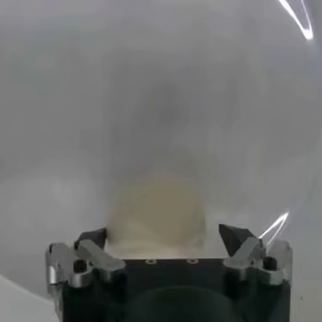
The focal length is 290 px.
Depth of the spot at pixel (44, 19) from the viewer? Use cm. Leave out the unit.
20.5
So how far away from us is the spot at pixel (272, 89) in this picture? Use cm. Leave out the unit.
26.4
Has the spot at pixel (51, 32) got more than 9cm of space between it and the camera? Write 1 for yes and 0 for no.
1
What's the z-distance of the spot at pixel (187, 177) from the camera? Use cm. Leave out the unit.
25.5
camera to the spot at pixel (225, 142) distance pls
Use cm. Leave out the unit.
26.0
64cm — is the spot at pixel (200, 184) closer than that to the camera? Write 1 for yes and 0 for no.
1
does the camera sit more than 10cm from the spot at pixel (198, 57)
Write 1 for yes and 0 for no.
1
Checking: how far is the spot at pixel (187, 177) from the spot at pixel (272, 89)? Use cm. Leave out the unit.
11.1
